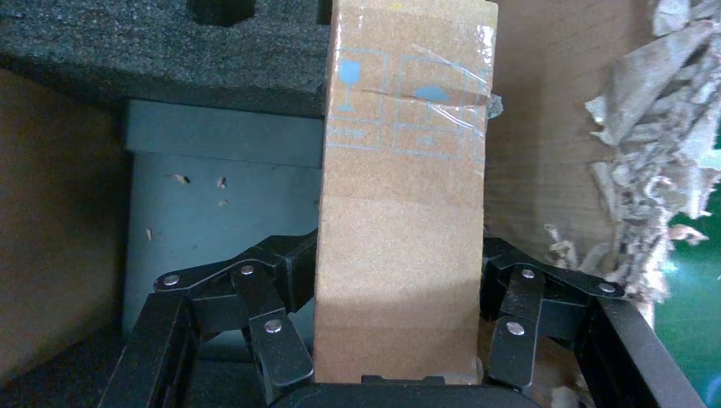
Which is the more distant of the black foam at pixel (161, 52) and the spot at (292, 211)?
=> spot at (292, 211)
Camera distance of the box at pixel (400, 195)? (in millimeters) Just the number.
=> 115
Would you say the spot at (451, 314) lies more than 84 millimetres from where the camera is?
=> yes
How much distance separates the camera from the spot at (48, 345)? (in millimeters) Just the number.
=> 309
